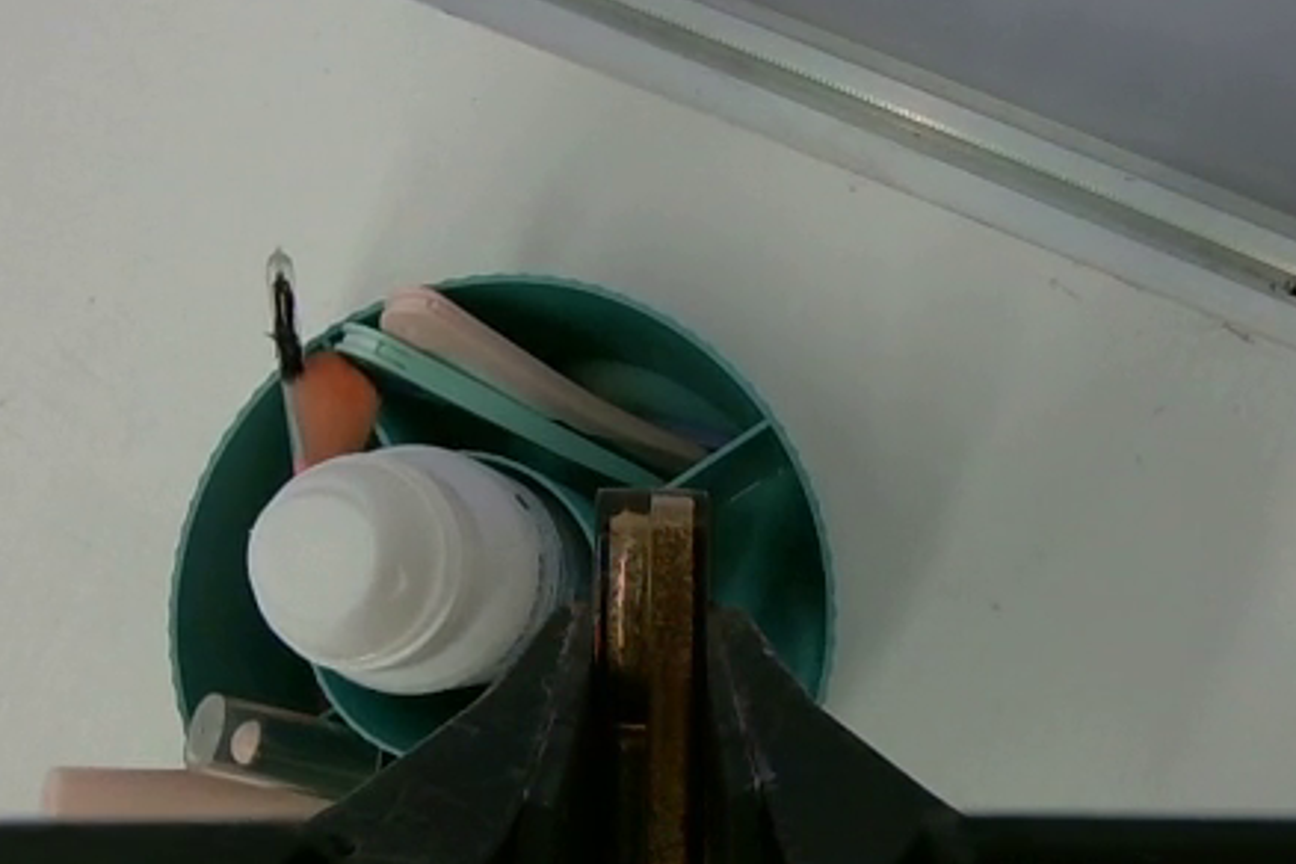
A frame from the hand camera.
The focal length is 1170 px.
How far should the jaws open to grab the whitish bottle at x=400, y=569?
Probably around 4.1 cm.
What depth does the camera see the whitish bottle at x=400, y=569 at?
Maybe 17.1 cm.
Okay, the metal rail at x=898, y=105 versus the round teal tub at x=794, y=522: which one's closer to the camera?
The closer one is the round teal tub.
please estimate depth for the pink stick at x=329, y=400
The pink stick at x=329, y=400 sits about 25.3 cm away.
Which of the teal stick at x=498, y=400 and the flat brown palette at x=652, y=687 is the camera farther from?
The teal stick is more distant.
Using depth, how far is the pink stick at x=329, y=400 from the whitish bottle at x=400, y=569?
I'd say 9.3 cm.
